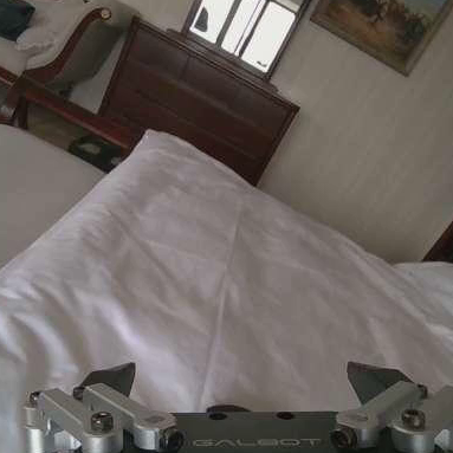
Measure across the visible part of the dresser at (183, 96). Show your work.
Physical span ≈ 113.5 cm
Edges: (118, 63), (278, 144)
Span in pixels = √((278 - 118)² + (144 - 63)²) = 179 px
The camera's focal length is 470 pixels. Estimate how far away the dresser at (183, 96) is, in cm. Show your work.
Distance from the camera = focal length × physical span / span in pixels = 470 × 113.5 / 179 = 298.0 cm
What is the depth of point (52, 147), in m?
1.559
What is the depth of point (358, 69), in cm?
327.1
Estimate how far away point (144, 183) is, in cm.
117.3
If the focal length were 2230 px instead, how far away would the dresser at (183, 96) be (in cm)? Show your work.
Distance from the camera = focal length × physical span / span in pixels = 2230 × 113.5 / 179 = 1414.0 cm
